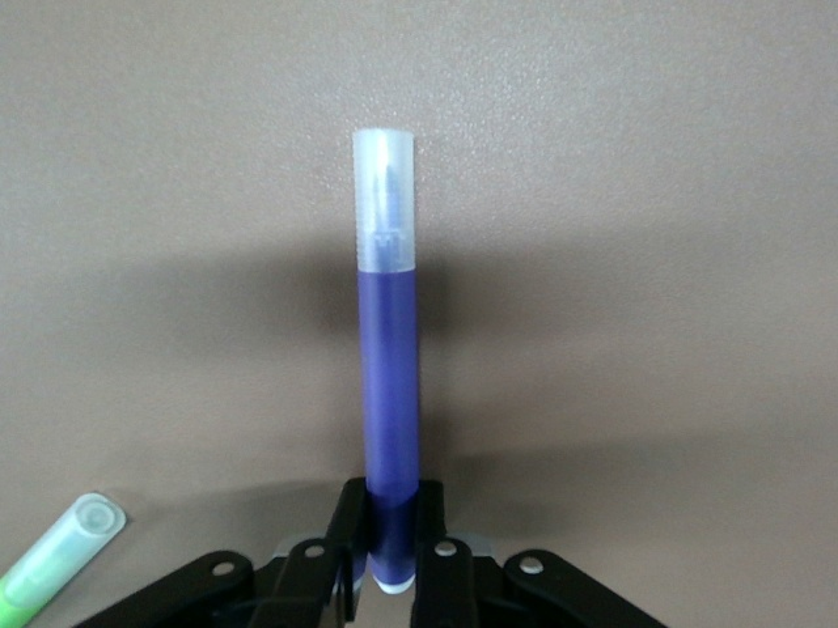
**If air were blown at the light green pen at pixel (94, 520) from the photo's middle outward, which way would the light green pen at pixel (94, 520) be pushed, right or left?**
left

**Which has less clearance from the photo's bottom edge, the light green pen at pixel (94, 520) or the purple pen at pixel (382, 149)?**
the light green pen

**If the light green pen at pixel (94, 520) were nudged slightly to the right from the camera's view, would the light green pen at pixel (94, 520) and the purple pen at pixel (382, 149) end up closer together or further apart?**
closer together

